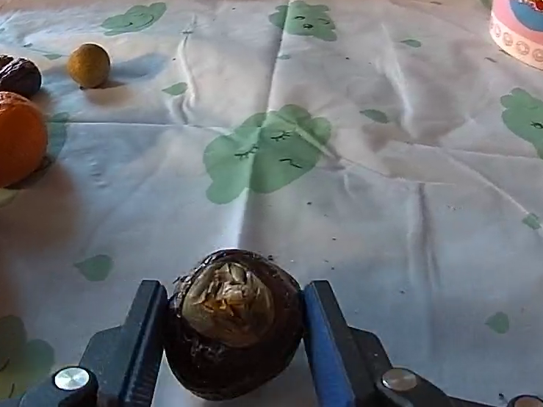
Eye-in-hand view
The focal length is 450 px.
Q1. Let me know whether the wrinkled dark fruit at [235, 314] exceeds 66 millimeters in width. Reply YES or NO.
A1. NO

Q2. In this picture, how far from the camera is the wrinkled dark fruit at [235, 314]?
A2. 103 millimeters

